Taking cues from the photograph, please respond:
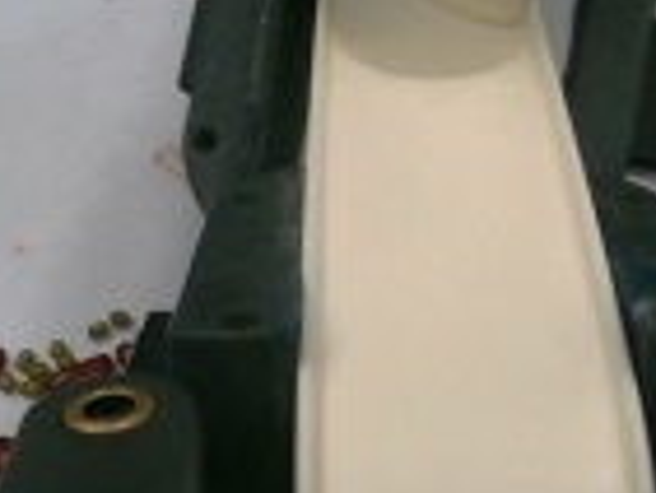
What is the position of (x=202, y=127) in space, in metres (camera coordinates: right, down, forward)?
(-0.017, -0.016, 0.137)

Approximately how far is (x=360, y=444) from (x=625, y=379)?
0.067 ft

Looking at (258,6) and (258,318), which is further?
(258,6)

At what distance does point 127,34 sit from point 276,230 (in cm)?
23.8

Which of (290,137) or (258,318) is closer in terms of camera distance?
(258,318)

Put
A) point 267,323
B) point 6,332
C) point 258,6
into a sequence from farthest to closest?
point 6,332, point 258,6, point 267,323

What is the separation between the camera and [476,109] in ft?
0.32

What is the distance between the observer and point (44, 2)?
1.089 ft

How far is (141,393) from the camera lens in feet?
0.25

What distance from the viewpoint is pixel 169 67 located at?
0.30m

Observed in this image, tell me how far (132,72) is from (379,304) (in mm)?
239

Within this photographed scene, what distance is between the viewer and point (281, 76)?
13.9cm

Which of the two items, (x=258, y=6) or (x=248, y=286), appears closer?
(x=248, y=286)

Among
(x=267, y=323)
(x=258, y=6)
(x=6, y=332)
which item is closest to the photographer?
(x=267, y=323)

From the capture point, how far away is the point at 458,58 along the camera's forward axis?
0.331ft

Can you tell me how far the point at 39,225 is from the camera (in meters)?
0.27

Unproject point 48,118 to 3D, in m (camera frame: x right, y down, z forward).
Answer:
(-0.079, -0.036, 0.294)

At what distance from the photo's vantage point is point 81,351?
238 mm

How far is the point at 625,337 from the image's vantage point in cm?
8.1

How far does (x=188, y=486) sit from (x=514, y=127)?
0.153 feet

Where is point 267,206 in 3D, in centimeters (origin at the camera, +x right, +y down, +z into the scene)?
(-0.6, -0.4, 9.9)

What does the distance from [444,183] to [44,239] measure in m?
0.19

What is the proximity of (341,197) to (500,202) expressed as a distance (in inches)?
0.54
